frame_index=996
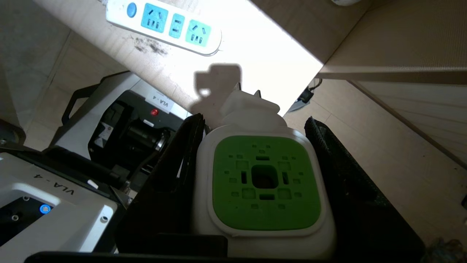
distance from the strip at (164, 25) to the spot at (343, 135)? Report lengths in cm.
about 109.3 cm
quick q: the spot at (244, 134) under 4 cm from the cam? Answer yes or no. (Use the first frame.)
no
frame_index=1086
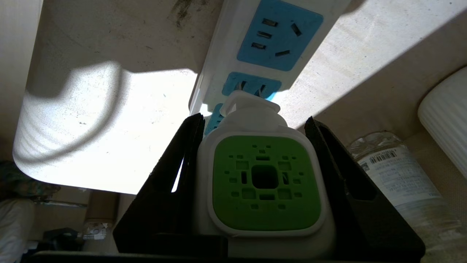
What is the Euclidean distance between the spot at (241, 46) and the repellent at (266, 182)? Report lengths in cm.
about 7.6 cm
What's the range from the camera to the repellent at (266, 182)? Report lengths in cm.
about 8.8 cm
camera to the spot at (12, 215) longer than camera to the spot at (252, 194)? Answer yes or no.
yes
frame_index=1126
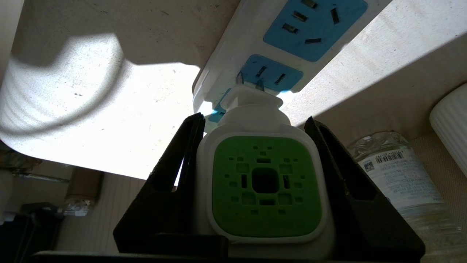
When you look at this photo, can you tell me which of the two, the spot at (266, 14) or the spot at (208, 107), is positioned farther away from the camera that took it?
the spot at (208, 107)
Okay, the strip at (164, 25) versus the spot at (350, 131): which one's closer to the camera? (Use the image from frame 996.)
the strip at (164, 25)
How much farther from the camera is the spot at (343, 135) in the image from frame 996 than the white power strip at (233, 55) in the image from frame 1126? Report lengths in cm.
107.8 cm
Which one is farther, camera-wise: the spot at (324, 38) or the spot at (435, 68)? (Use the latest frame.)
the spot at (435, 68)
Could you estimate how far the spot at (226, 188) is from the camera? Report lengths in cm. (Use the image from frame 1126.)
about 7.7 cm
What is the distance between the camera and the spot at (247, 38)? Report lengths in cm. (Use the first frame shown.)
about 38.0 cm
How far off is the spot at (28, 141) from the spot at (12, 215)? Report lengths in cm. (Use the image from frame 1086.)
about 143.3 cm
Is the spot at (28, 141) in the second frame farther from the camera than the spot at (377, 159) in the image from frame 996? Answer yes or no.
no
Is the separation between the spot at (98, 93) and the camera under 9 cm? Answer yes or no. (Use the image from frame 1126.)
no
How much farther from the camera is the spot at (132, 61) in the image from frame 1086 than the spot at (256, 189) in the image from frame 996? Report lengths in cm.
7.1 cm
